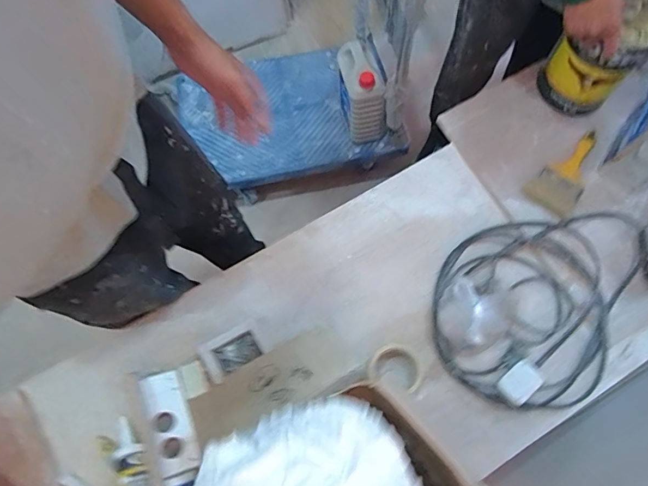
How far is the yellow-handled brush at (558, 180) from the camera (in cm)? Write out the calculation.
Edges: (522, 193), (594, 132)
True size across the line of sight ≈ 20.9 cm
Size in pixels = sqrt((594 - 522)^2 + (193 - 132)^2) = 94 px
Focal length ≈ 430 px
Depth = focal length * true size / size in pixels = 430 * 20.9 / 94 = 95.6 cm
